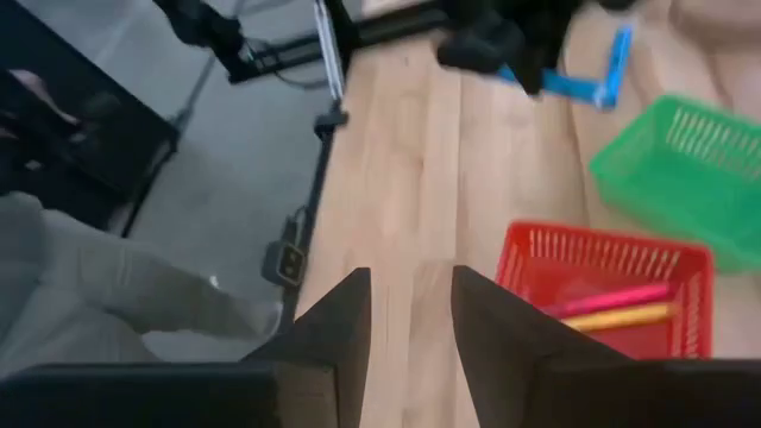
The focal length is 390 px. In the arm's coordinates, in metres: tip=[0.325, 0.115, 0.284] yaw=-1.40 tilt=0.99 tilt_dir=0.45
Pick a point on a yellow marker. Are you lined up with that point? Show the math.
Yellow marker: pixel (643, 314)
Where the gripper would land, going straight down: (518, 406)
Offset right in the image ≈ 0.114 m
Offset up in the image ≈ 0.062 m
Image right, in the arm's axes = (cos(yaw), sin(yaw)) = (cos(-1.40), sin(-1.40)) = (0.170, -0.985)
Image up, in the arm's axes = (-sin(yaw), cos(yaw)) = (0.985, 0.170)
Move = offset right · image right + offset up · image up = 0.114 · (0.170, -0.985) + 0.062 · (0.985, 0.170) = (0.080, -0.102) m
Goal = tip + move = (0.325, 0.115) + (0.080, -0.102) = (0.405, 0.013) m
Distance to move = √(0.080² + (-0.102)²) = 0.130 m
Lined up (within 0.02 m)? 0.130 ≥ 0.02, so no
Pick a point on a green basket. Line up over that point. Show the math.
Green basket: pixel (678, 168)
Where the gripper would land, going straight down: (518, 406)
Offset right in the image ≈ 0.194 m
Offset up in the image ≈ 0.207 m
Image right, in the arm's axes = (cos(yaw), sin(yaw)) = (cos(-1.40), sin(-1.40)) = (0.170, -0.985)
Image up, in the arm's axes = (-sin(yaw), cos(yaw)) = (0.985, 0.170)
Move = offset right · image right + offset up · image up = 0.194 · (0.170, -0.985) + 0.207 · (0.985, 0.170) = (0.237, -0.156) m
Goal = tip + move = (0.325, 0.115) + (0.237, -0.156) = (0.562, -0.041) m
Distance to move = √(0.237² + (-0.156)²) = 0.284 m
Lined up already (within 0.02 m)? 0.284 ≥ 0.02, so no
